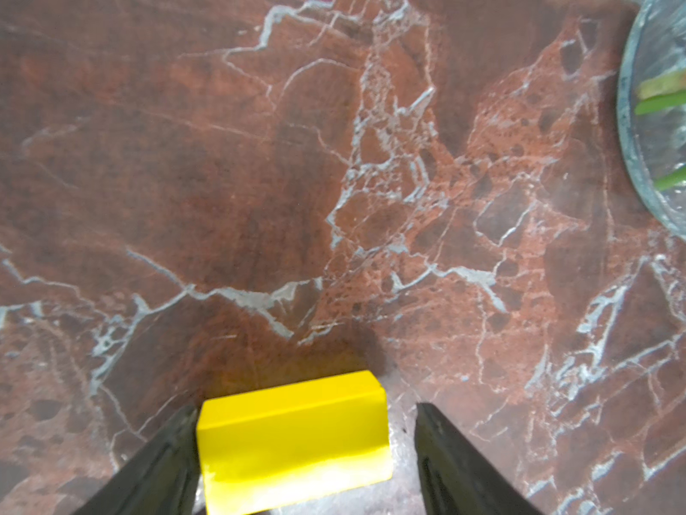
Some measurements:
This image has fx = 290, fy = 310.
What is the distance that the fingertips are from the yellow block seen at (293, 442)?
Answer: Approx. 1.0 cm
